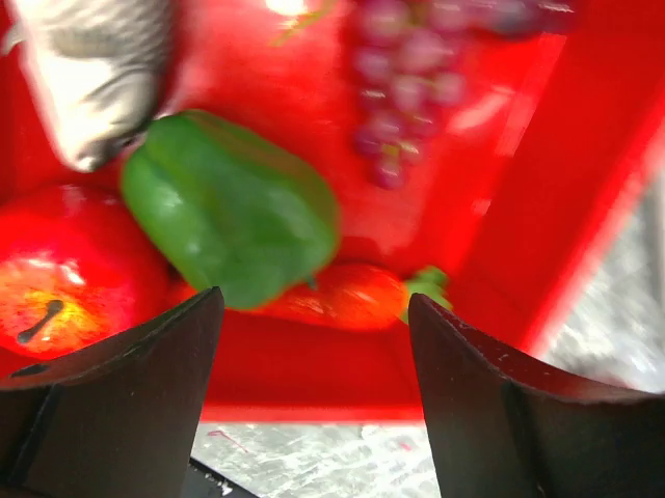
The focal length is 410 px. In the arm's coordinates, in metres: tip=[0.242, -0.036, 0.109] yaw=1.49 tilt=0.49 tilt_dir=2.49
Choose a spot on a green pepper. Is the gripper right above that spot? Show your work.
Green pepper: at (241, 215)
Going straight down, the gripper lands at: (301, 269)
Gap right in the image: about -0.022 m
Gap up in the image: about 0.023 m
Image right, in the arm's axes = (cos(yaw), sin(yaw)) = (cos(1.49), sin(1.49)) = (0.081, 0.997)
Image up, in the arm's axes = (-sin(yaw), cos(yaw)) = (-0.997, 0.081)
Move = gap right * image right + gap up * image up = -0.022 * (0.081, 0.997) + 0.023 * (-0.997, 0.081) = (-0.025, -0.020) m
New position = tip + move = (0.242, -0.036) + (-0.025, -0.020) = (0.217, -0.056) m
Distance to move = sqrt((-0.025)^2 + (-0.020)^2) = 0.032 m
Lined up (within 0.02 m)? 0.032 >= 0.02, so no
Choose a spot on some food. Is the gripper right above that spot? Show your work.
Food: at (84, 277)
Going straight down, the gripper lands at: (301, 269)
Gap right in the image: about -0.083 m
Gap up in the image: about 0.002 m
Image right, in the arm's axes = (cos(yaw), sin(yaw)) = (cos(1.49), sin(1.49)) = (0.081, 0.997)
Image up, in the arm's axes = (-sin(yaw), cos(yaw)) = (-0.997, 0.081)
Move = gap right * image right + gap up * image up = -0.083 * (0.081, 0.997) + 0.002 * (-0.997, 0.081) = (-0.009, -0.083) m
New position = tip + move = (0.242, -0.036) + (-0.009, -0.083) = (0.233, -0.119) m
Distance to move = sqrt((-0.009)^2 + (-0.083)^2) = 0.083 m
Lined up (within 0.02 m)? 0.083 >= 0.02, so no
